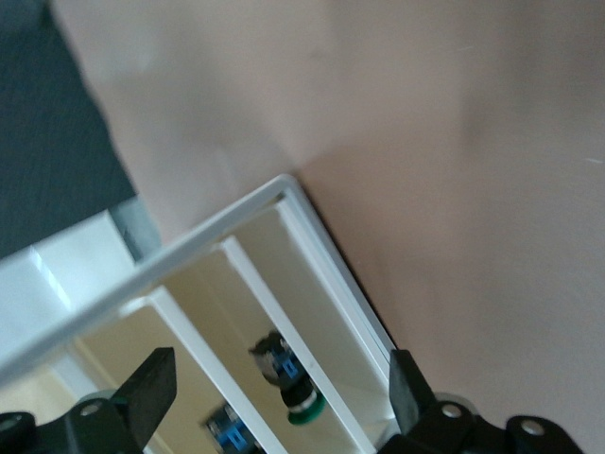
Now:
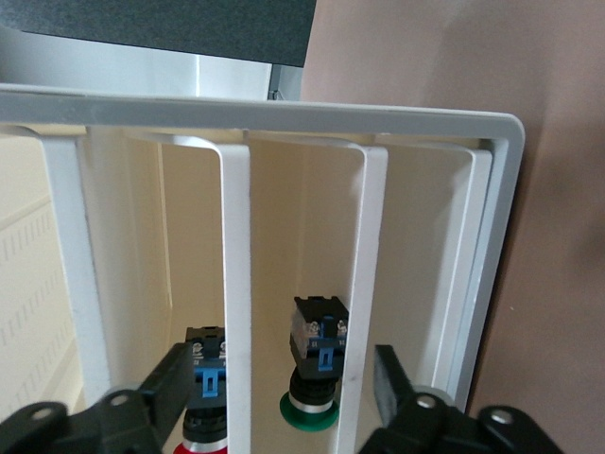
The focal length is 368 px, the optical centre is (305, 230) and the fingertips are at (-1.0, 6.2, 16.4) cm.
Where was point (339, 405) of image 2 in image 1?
[318, 388]
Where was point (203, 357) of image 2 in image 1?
[220, 426]
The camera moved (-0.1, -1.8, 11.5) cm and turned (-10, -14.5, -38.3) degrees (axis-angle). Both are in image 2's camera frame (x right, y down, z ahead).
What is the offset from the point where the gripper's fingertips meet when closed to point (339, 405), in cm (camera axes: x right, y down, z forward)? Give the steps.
Match in image 1: (318, 388)
Lens distortion: small
Corrected for the turn = (318, 388) rotated by (10, 14.5, 38.3) degrees = (326, 326)
Disparity in y = 326 - 405 = -79 px
Pixels from centre = 326 - 230 = 96 px
Depth = (focal length * move down - pixels from centre * move ahead) / disparity = (368 * (-1.8) - 96 * 11.5) / (-79) = (-662.4 - 1104) / (-79) = -1766.4 / (-79) = 22.4 cm
Right of the camera = (x - centre x) * depth / focal length = (339 - 305) * 22.4 / 368 = 2.1 cm
Down from the camera = (y - centre y) * depth / focal length = (405 - 230) * 22.4 / 368 = 10.7 cm
Offset = (right, down, depth) - fingertips = (2.1, 10.7, 22.4) - (-1.0, 6.2, 16.4) = (3.1, 4.5, 6.0) cm
Would closing now pinch that exact spot? no
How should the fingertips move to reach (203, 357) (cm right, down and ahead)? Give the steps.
Match in image 1: (220, 426)
Lens distortion: small
Corrected for the turn = (220, 426) rotated by (10, 14.5, 38.3) degrees = (239, 291)
Disparity in y = 291 - 357 = -66 px
Pixels from centre = 291 - 230 = 61 px
Depth = (focal length * move down - pixels from centre * move ahead) / disparity = (368 * (-1.8) - 61 * 11.5) / (-66) = (-662.4 - 701.5) / (-66) = -1363.9 / (-66) = 20.7 cm
Right of the camera = (x - centre x) * depth / focal length = (203 - 305) * 20.7 / 368 = -5.7 cm
Down from the camera = (y - centre y) * depth / focal length = (357 - 230) * 20.7 / 368 = 7.1 cm
Offset = (right, down, depth) - fingertips = (-5.7, 7.1, 20.7) - (-1.0, 6.2, 16.4) = (-4.7, 0.9, 4.3) cm
Would closing now pinch that exact spot? no
